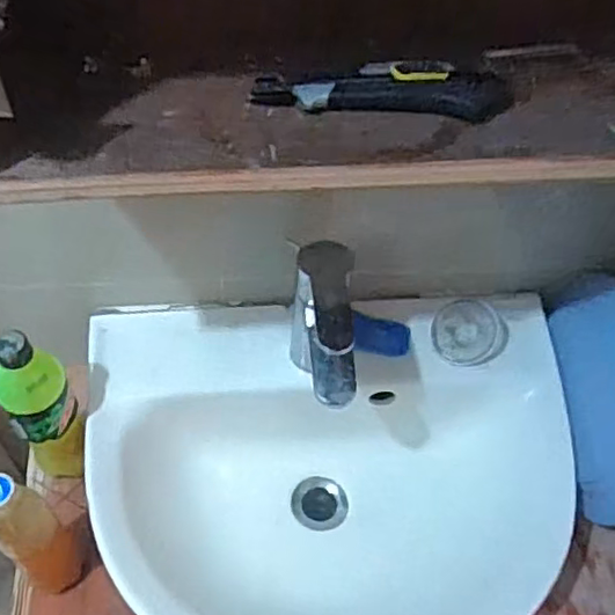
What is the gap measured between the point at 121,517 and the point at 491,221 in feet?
1.662

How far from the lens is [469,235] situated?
2.703ft

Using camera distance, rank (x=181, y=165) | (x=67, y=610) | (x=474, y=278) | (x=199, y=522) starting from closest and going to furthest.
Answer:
(x=181, y=165)
(x=67, y=610)
(x=199, y=522)
(x=474, y=278)

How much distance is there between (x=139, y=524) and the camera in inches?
26.19

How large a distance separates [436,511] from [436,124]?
1.424 feet

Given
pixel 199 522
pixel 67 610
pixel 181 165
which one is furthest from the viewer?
pixel 199 522

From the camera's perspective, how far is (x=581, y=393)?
70.8 cm

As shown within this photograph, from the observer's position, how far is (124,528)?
0.646 meters

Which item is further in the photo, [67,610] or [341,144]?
[67,610]

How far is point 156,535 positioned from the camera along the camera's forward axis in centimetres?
67.1

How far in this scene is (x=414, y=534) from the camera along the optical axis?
2.411 feet

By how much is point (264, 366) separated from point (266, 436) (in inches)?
4.34

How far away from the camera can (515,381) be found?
2.499ft

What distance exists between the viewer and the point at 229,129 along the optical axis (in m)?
0.456

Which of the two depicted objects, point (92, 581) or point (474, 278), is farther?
point (474, 278)

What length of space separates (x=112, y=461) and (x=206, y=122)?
0.362 metres

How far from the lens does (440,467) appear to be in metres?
0.769

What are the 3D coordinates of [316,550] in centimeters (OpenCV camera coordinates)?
(1.0, 26.4, 74.4)

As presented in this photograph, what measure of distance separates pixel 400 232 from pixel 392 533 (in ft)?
1.126

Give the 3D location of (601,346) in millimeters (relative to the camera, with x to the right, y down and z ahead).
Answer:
(279, 40, 702)

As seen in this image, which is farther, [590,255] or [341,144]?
[590,255]

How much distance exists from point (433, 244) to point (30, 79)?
504 mm

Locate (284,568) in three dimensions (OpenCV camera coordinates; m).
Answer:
(-0.025, 0.278, 0.728)
